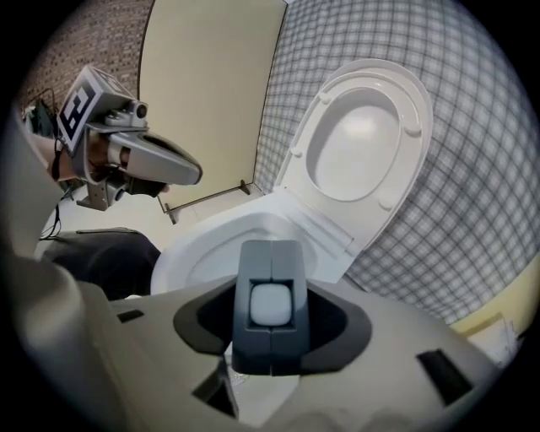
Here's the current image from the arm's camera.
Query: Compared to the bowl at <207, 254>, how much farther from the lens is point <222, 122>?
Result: 42.7 centimeters
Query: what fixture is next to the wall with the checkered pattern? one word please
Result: toilet
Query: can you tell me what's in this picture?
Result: it's a fisheye view of a white toilet with its lid up beside a checkered wall, with a gripper-like device on the left and a grey-blue block-shaped thing in front.
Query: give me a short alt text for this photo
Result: a wide-angle view of a bathroom toilet with gripper devices nearby.
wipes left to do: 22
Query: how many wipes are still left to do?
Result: there are 22 wipes left to do.
